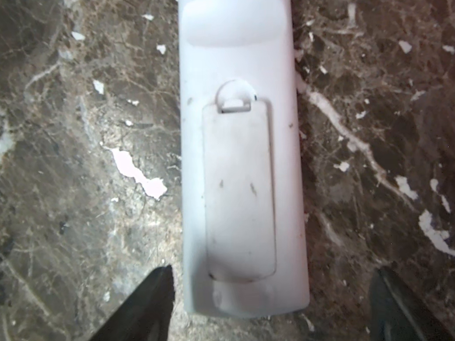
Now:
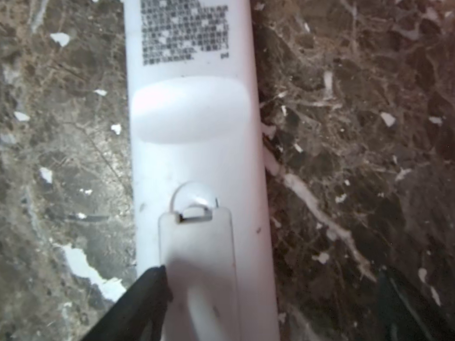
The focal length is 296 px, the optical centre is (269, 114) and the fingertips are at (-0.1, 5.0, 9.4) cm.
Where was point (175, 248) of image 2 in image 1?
[216, 133]
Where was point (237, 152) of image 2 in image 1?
[275, 57]
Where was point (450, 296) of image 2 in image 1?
out of view
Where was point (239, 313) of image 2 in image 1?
[273, 192]
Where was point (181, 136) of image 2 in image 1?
[226, 42]
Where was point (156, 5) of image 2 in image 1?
out of view
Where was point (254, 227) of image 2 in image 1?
[287, 122]
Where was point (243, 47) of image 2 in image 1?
out of view
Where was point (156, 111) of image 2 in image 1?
[203, 20]
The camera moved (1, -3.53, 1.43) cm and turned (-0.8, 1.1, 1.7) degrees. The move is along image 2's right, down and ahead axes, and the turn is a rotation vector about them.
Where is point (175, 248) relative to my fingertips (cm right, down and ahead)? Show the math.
In image 1: (216, 133)
Lens distortion: small
Corrected for the turn = (216, 133) rotated by (0.8, -1.1, -1.7) degrees = (211, 131)
Disparity in y = 131 − 248 = -117 px
Pixels from centre = 131 − 114 = 17 px
Depth = (focal length × move down − pixels from centre × move ahead) ÷ disparity = (296 × (-3.53) − 17 × 1.43) ÷ (-117) = (-1044.88 − 24.31) ÷ (-117) = -1069.19 ÷ (-117) = 9.1 cm
Right of the camera ≈ -2.9 cm
Down from the camera ≈ 3.8 cm
Offset = (right, down, depth) − fingertips = (-2.9, 3.8, 9.1) − (-0.1, 5.0, 9.4) = (-2.8, -1.2, -0.3) cm
Is that point where the fingertips would close? maybe
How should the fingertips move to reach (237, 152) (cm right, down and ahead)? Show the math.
In image 1: (275, 57)
Lens distortion: small
Corrected for the turn = (275, 57) rotated by (0.8, -1.1, -1.7) degrees = (268, 53)
Disparity in y = 53 − 152 = -99 px
Pixels from centre = 53 − 114 = -61 px
Depth = (focal length × move down − pixels from centre × move ahead) ÷ disparity = (296 × (-3.53) − (-61) × 1.43) ÷ (-99) = (-1044.88 − (-87.23)) ÷ (-99) = -957.65 ÷ (-99) = 9.7 cm
Right of the camera = (x − centre x) × depth ÷ focal length = (237 − 269) × 9.7 ÷ 296 = -1.0 cm
Down from the camera = (y − centre y) × depth ÷ focal length = (152 − 114) × 9.7 ÷ 296 = 1.2 cm
Offset = (right, down, depth) − fingertips = (-1.0, 1.2, 9.7) − (-0.1, 5.0, 9.4) = (-0.9, -3.8, 0.3) cm
Is that point where the fingertips would close? no
